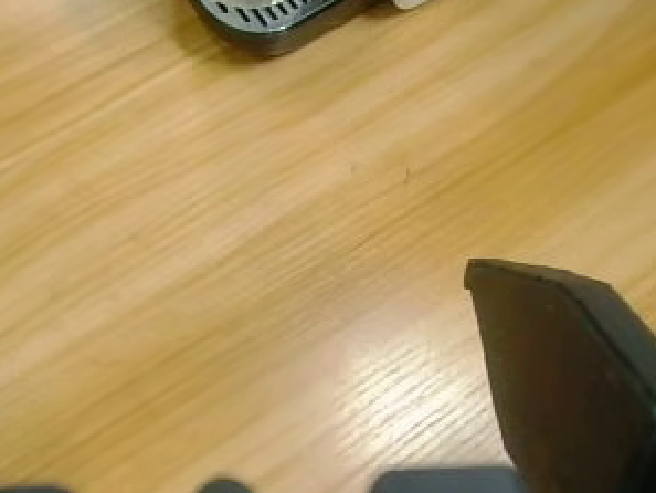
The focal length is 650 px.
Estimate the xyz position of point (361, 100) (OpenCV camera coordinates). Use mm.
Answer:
(15, -72, 355)

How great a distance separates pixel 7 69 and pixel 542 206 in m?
0.272

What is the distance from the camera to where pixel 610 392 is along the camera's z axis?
0.086 meters

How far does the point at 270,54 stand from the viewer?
0.344m

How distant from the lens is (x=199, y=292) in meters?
0.296

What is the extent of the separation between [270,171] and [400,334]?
0.100 m

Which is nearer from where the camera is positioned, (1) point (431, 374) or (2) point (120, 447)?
(2) point (120, 447)

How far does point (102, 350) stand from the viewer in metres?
0.274

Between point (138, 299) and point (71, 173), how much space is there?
0.227 feet

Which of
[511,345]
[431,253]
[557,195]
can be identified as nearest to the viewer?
[511,345]

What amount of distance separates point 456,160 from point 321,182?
2.80 inches

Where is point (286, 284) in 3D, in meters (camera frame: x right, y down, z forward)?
(-0.019, 0.017, 0.308)

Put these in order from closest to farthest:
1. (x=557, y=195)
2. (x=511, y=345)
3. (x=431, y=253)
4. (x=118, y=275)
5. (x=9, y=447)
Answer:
(x=511, y=345)
(x=9, y=447)
(x=118, y=275)
(x=431, y=253)
(x=557, y=195)

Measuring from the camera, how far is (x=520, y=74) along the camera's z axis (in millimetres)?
386

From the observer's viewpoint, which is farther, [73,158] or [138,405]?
[73,158]

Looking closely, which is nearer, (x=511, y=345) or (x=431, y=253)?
(x=511, y=345)

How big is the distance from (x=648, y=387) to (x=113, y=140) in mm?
278

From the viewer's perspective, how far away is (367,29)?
0.372 m

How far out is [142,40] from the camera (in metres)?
0.336

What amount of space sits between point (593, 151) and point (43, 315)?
0.288 meters

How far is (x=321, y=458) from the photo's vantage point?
0.282 m

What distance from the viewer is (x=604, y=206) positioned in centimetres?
36.7

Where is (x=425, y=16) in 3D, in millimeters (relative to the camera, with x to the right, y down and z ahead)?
(48, -119, 384)
